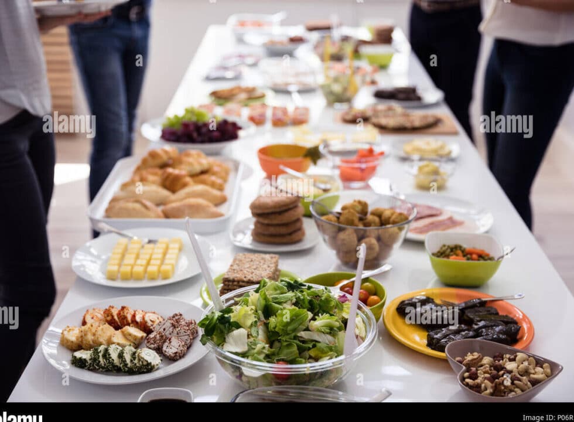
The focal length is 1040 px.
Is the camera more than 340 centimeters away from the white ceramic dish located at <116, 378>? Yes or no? no
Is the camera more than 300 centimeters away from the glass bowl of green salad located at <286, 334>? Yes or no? no
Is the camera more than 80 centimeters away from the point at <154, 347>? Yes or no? yes
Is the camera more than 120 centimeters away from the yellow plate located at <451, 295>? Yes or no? yes
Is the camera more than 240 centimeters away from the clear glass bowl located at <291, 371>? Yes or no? no
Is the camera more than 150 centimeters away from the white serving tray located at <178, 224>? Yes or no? yes
